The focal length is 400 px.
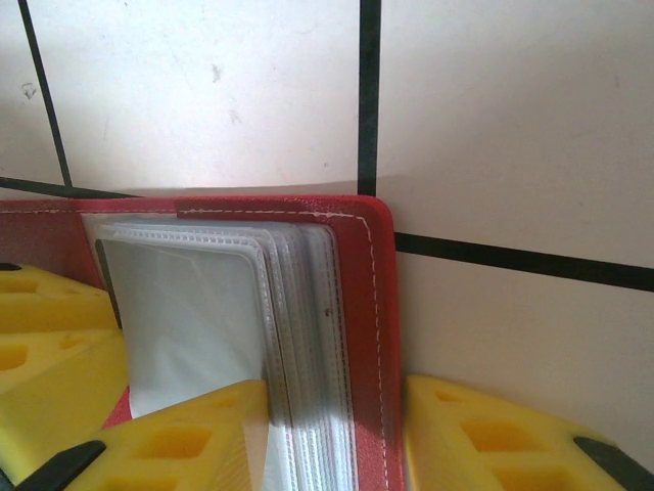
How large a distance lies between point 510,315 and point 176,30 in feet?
0.30

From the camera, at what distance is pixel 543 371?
0.08m

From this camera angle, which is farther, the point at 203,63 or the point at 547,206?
the point at 203,63

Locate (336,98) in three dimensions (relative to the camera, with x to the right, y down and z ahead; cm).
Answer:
(0.2, -2.9, 7.7)

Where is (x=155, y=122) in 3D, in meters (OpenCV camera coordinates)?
(-0.043, -0.032, 0.100)

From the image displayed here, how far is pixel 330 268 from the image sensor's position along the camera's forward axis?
3.17 inches

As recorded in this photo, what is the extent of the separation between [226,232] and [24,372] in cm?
5.5

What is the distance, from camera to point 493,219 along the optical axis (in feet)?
0.23

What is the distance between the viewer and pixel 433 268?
0.08 m

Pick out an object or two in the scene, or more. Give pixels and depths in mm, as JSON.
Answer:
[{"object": "red cover", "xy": [363, 308], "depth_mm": 81}]

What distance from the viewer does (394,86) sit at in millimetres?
71

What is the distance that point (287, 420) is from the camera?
0.305 feet

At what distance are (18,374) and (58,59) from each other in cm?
8.2

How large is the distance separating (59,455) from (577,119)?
94 millimetres

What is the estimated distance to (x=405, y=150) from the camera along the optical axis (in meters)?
0.07

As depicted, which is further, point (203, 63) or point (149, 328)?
point (149, 328)

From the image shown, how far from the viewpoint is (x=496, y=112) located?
6.5 cm

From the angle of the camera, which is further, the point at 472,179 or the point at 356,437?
the point at 356,437
